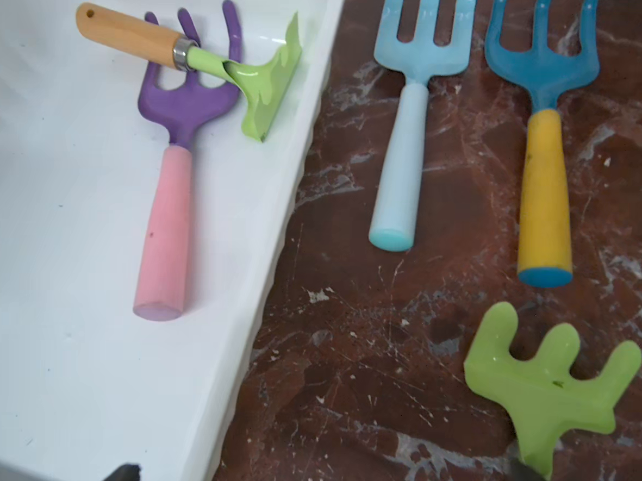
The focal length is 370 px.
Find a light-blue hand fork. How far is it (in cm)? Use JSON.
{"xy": [417, 58], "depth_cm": 25.2}
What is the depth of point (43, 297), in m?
0.228
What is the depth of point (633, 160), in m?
0.227
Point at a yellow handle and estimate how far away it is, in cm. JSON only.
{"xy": [544, 247], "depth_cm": 19.3}
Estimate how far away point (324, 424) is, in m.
0.197
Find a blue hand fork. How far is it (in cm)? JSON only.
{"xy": [547, 72], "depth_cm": 24.1}
